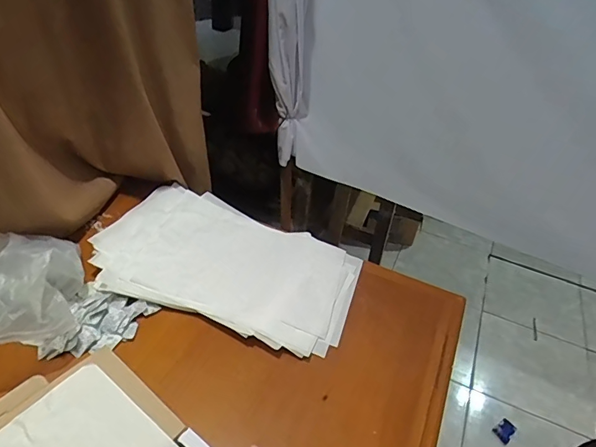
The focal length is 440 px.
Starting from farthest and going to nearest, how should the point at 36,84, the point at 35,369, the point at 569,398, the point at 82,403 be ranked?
1. the point at 569,398
2. the point at 36,84
3. the point at 35,369
4. the point at 82,403

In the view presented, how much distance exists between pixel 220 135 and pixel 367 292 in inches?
49.62

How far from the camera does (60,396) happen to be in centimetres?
47.8

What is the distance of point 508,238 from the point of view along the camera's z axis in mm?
1025

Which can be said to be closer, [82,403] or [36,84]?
[82,403]

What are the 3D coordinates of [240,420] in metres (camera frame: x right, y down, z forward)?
(-0.080, 0.272, 0.605)

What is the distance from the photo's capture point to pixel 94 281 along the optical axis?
730 millimetres

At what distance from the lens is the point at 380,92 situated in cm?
103.4

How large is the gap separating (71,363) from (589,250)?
1.011 m

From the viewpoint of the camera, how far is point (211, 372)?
64.7 centimetres

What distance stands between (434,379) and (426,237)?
1.361 metres

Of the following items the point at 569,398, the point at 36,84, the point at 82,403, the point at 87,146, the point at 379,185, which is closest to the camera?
the point at 82,403

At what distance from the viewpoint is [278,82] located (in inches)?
40.21

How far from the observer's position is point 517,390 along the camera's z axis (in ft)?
4.900

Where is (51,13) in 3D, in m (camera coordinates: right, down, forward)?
(-0.378, -0.322, 0.672)

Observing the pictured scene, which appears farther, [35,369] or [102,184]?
[102,184]

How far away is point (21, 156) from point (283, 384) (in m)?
0.505

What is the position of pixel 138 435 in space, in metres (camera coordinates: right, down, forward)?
(-0.168, 0.223, 0.462)

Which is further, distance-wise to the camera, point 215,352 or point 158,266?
point 158,266

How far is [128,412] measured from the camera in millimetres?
478

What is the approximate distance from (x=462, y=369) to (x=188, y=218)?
1.163 metres

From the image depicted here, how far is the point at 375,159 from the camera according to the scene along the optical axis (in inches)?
42.72

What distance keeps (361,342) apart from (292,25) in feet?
2.128
